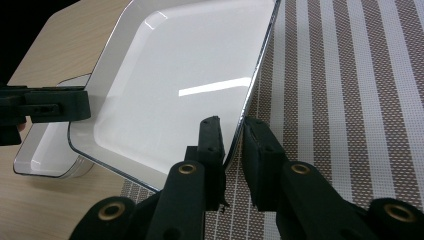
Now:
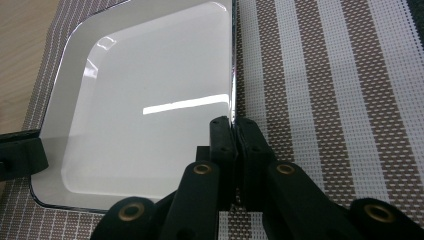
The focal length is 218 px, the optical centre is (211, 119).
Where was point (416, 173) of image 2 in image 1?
out of view
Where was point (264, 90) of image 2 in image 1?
[372, 65]
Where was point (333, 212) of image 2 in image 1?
on the gripper
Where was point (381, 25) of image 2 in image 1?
out of view
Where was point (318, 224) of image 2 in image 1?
on the gripper
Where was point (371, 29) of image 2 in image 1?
out of view
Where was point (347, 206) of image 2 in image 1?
on the gripper
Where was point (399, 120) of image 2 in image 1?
out of view
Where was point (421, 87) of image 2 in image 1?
out of view
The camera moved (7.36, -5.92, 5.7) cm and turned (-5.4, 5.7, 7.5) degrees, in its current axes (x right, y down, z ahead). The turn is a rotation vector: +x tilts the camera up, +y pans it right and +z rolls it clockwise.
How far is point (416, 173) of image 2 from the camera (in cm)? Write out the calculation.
Same point in image 1: out of view, so can't triangulate
Depth ≈ 8.6 cm
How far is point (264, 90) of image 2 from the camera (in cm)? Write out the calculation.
Same point in image 1: (372, 65)
Lens distortion: small
Without the rotation = (372, 65) rotated by (5.4, -5.7, -7.5) degrees = (336, 28)
Disparity in x = 336 − 264 = 72 px
Pixels from centre = 336 − 211 = 125 px
Depth = (focal length × move right − pixels from centre × move ahead) / disparity = (218 × 7.36 − 125 × 5.7) / 72 = (1604.48 − 712.5) / 72 = 891.98 / 72 = 12.4 cm
